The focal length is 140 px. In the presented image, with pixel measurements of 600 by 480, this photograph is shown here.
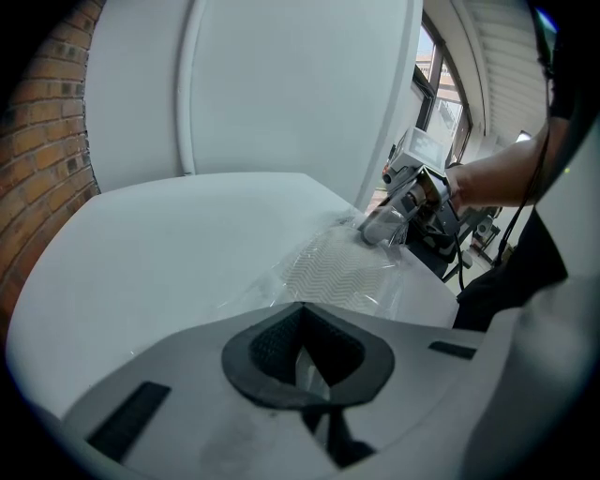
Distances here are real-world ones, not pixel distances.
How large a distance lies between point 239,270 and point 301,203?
0.206m

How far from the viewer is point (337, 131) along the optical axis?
1.794 feet

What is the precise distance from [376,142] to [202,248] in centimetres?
92.8

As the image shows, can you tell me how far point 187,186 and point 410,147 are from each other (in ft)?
1.550

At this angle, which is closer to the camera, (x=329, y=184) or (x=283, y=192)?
(x=283, y=192)

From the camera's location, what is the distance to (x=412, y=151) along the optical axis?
0.145 metres

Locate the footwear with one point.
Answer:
[333, 267]

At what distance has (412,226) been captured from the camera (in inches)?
7.19

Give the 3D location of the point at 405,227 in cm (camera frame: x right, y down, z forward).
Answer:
(14.6, -1.4, 17.3)

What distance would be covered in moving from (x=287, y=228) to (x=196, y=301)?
159 millimetres

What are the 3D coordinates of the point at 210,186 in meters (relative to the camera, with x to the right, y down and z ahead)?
(-0.233, -0.131, 0.316)

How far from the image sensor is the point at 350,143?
61.1 centimetres

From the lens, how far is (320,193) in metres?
0.387

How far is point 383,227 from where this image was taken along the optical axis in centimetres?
16.9

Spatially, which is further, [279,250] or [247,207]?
[247,207]

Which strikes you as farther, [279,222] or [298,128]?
[298,128]

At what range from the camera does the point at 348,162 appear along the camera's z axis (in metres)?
0.679

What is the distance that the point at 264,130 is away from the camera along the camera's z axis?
438 mm
